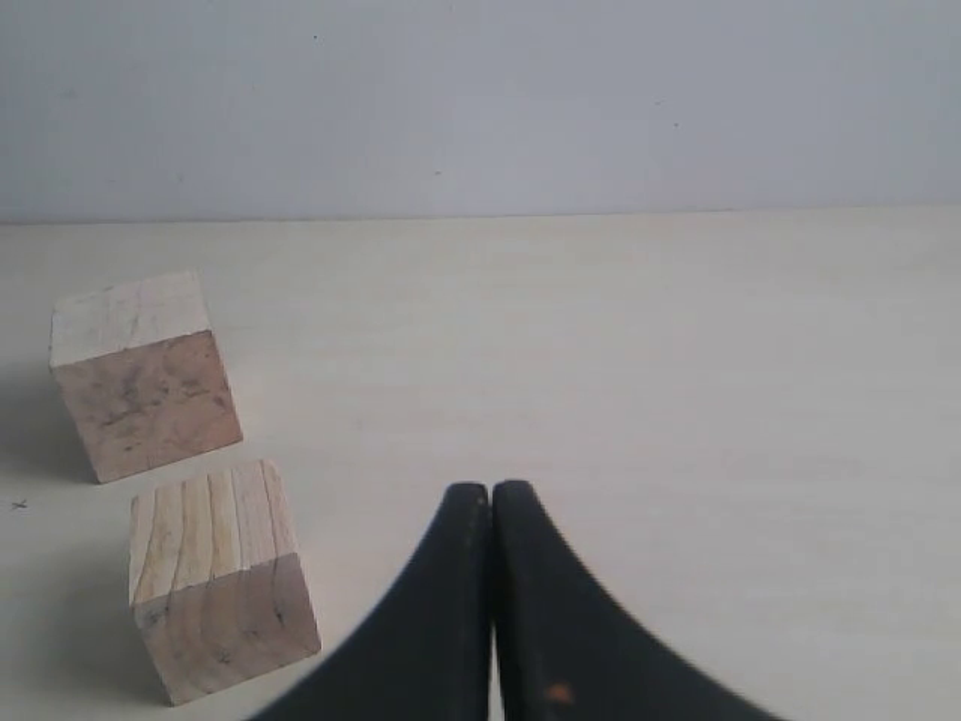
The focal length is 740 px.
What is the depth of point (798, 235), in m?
0.619
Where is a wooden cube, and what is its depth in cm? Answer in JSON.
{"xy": [218, 586], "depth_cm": 27.5}
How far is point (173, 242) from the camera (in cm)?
66.7
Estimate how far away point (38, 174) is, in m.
0.705
